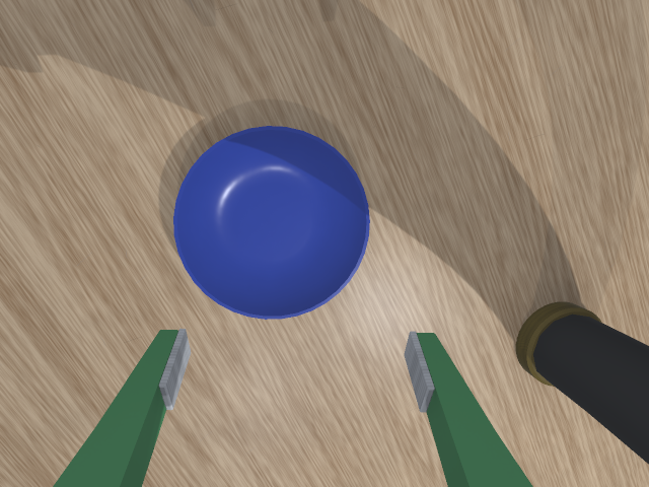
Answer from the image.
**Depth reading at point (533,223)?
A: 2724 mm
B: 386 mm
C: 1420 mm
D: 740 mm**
B

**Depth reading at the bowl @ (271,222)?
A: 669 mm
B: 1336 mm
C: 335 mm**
C

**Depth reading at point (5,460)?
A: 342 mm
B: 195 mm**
A

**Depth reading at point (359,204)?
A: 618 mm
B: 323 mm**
B

